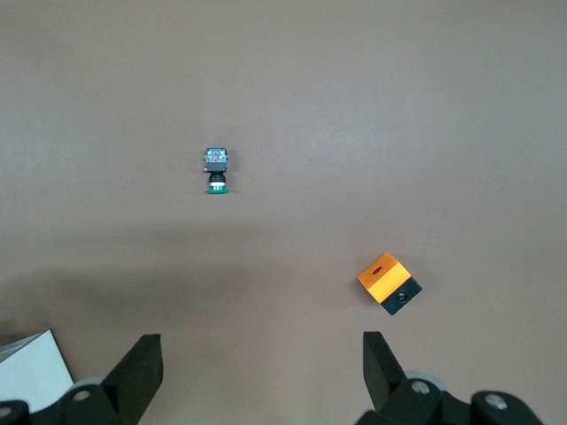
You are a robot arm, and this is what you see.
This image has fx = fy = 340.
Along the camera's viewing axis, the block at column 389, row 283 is 57.5 centimetres out.
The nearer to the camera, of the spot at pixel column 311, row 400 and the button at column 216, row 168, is the button at column 216, row 168.
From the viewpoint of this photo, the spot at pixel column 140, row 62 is 59.3 centimetres away.
